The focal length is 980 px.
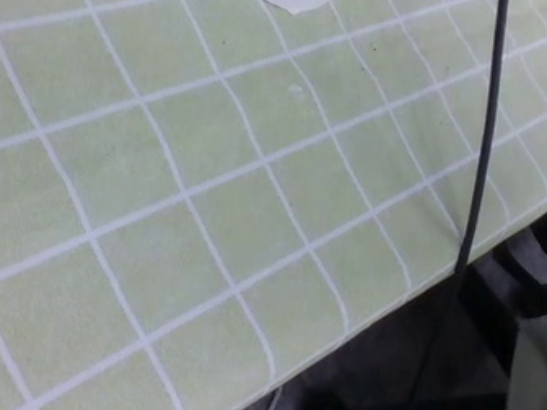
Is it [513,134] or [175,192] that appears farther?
[513,134]

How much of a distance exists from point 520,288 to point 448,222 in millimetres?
1178

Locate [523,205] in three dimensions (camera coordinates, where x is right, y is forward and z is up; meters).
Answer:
(0.130, 0.528, 0.000)

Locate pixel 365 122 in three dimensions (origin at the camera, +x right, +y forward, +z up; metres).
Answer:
(0.043, 0.465, 0.039)

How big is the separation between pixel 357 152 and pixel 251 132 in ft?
0.207

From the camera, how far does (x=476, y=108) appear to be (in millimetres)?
534

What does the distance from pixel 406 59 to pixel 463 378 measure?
111.6cm

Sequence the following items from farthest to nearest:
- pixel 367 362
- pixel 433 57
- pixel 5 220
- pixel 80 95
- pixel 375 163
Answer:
pixel 367 362 → pixel 433 57 → pixel 375 163 → pixel 80 95 → pixel 5 220

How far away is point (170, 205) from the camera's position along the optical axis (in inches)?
14.46

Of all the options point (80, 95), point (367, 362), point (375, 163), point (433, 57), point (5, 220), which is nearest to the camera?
point (5, 220)

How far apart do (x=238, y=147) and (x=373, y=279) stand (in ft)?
0.269

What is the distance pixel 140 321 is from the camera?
338 millimetres

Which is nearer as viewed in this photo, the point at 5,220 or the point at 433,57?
the point at 5,220

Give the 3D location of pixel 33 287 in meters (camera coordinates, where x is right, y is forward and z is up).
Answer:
(-0.078, 0.317, -0.027)

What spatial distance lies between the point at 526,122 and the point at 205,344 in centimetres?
28.7

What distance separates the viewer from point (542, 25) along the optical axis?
63.0cm

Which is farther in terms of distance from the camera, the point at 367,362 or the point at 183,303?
the point at 367,362

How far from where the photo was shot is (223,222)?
38.2 centimetres

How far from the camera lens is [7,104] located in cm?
33.7

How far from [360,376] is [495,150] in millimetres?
930

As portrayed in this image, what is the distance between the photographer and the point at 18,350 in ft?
0.999

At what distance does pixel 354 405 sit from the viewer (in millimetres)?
1366

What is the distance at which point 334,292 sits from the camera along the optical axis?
0.406 meters
